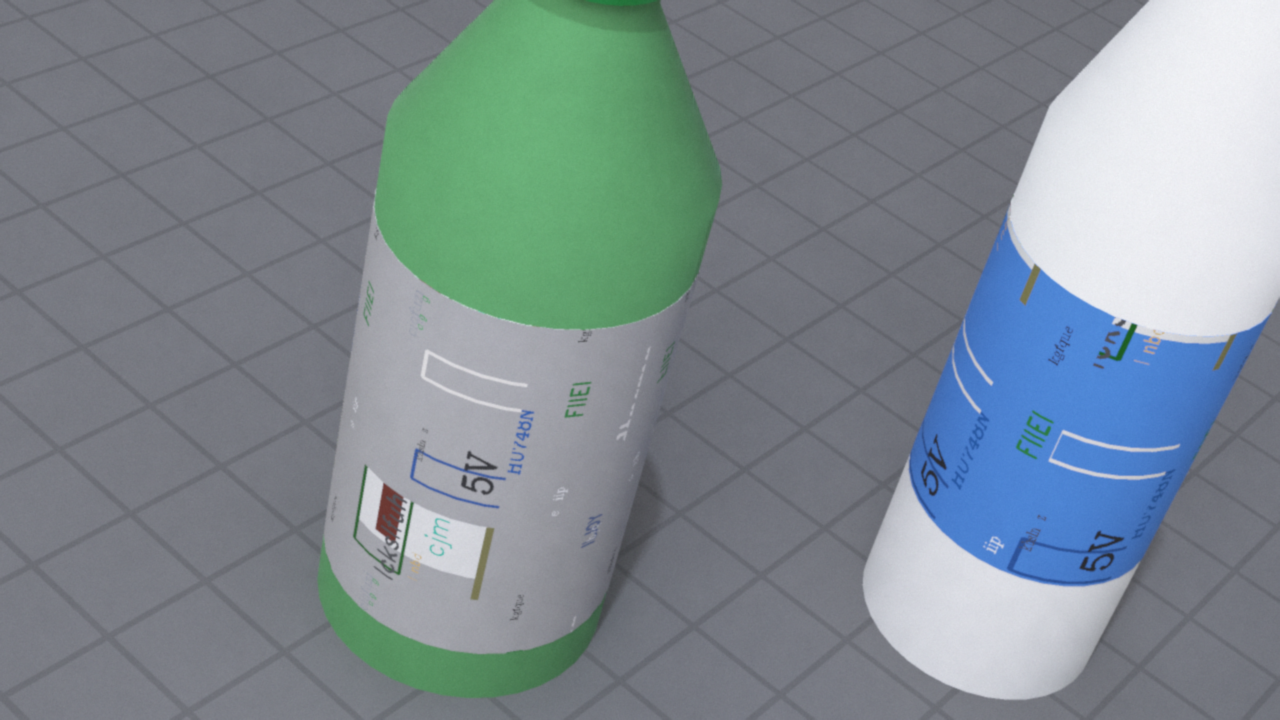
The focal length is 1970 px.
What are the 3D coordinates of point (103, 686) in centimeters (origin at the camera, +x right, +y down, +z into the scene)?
(-11.5, 7.0, 42.2)

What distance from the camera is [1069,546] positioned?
44.2cm

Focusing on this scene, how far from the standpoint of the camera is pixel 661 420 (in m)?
0.527

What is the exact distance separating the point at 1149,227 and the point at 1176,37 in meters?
0.037

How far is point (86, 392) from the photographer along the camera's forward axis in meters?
0.490

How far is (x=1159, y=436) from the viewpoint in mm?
422

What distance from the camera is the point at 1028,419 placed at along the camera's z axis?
426 millimetres

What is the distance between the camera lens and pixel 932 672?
475 millimetres

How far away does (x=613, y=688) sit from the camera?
452 mm

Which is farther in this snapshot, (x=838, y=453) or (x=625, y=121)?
(x=838, y=453)

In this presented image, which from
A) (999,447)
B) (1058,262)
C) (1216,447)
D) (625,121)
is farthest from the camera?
(1216,447)

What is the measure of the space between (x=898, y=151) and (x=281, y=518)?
0.909 feet

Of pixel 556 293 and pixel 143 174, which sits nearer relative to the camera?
pixel 556 293

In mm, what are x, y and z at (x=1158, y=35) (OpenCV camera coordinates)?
(102, -64, 387)

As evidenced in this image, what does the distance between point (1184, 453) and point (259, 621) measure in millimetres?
209

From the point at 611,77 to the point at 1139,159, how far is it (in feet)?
0.356

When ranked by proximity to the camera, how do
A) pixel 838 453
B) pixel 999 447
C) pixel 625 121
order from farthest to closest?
pixel 838 453 → pixel 999 447 → pixel 625 121

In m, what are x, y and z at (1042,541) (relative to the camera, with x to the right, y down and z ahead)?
(0.090, 0.041, 0.442)

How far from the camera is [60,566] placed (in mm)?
445

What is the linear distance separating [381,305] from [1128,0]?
48.3 cm

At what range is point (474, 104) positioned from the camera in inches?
14.27

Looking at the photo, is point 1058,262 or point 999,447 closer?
point 1058,262

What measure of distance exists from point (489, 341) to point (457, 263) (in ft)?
0.056
